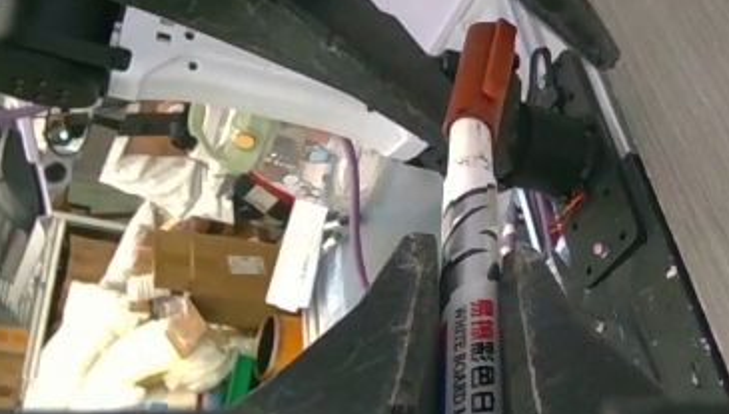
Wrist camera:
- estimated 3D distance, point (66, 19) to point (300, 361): 45.2 cm
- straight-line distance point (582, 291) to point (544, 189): 8.0 cm
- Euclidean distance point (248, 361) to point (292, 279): 210.1 cm
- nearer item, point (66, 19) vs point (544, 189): point (66, 19)
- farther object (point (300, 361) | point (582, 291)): point (582, 291)
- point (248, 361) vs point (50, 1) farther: point (248, 361)
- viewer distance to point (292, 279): 115.7 cm
